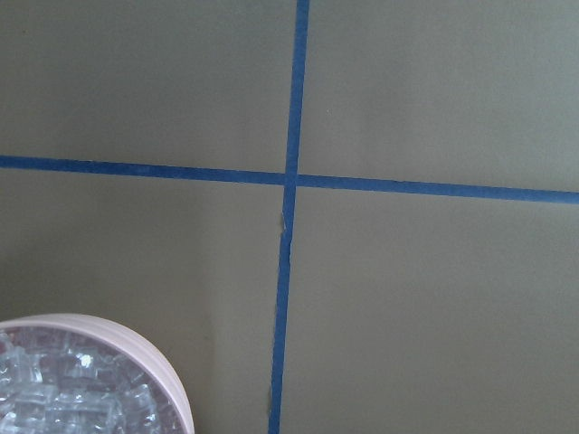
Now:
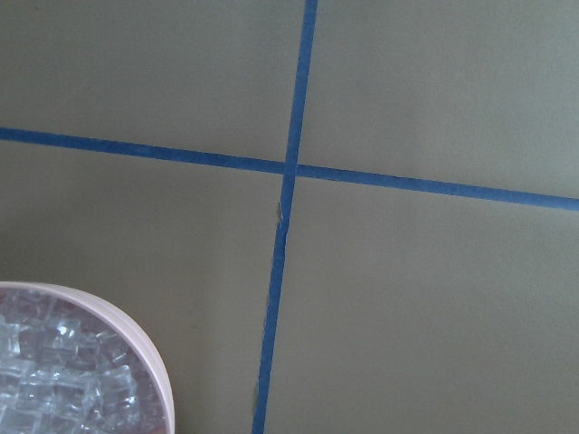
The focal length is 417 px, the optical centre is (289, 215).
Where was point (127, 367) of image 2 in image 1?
[145, 386]
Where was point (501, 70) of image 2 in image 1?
[499, 67]
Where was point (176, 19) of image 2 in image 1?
[166, 34]
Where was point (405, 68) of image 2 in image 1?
[401, 70]
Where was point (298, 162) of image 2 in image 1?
[299, 172]
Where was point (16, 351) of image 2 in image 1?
[39, 380]
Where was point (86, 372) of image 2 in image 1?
[107, 393]
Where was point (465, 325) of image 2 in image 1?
[469, 321]
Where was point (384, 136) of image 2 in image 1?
[382, 142]
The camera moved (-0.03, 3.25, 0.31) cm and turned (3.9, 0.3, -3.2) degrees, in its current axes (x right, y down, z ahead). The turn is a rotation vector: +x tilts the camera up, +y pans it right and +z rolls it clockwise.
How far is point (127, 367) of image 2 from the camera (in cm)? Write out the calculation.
Match in image 1: (145, 386)
Lens distortion: small
Without the rotation = (145, 386) rotated by (-3.9, -0.3, 3.2) degrees = (128, 412)
Parallax in y = 412 - 367 = 45 px
Pixels from centre = 412 - 215 = 197 px
Depth = (focal length * move down - pixels from centre * move ahead) / parallax = (417 * 3.25 - 197 * 0.31) / 45 = (1355.25 - 61.07) / 45 = 1294.18 / 45 = 28.8 cm
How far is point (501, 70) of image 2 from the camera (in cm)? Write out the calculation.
Match in image 1: (499, 67)
Lens distortion: small
Without the rotation = (499, 67) rotated by (-3.9, -0.3, 3.2) degrees = (499, 110)
Parallax in y = 110 - 70 = 40 px
Pixels from centre = 110 - 215 = -105 px
Depth = (focal length * move down - pixels from centre * move ahead) / parallax = (417 * 3.25 - (-105) * 0.31) / 40 = (1355.25 - (-32.55)) / 40 = 1387.8 / 40 = 34.7 cm
